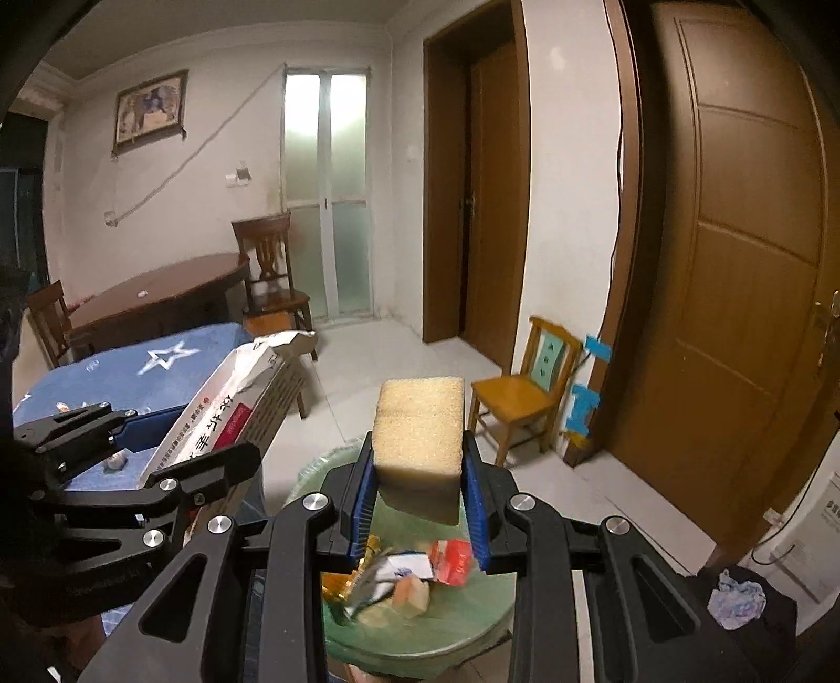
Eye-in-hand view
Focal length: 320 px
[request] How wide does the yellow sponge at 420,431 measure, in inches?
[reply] About 1.2 in.
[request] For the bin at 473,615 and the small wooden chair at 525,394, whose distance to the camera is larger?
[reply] Probably the small wooden chair.
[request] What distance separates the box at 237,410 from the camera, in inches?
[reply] Roughly 5.5 in.
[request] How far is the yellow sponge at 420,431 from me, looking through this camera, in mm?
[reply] 107 mm from the camera.
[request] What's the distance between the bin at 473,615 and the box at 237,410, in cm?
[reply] About 26.1 cm.
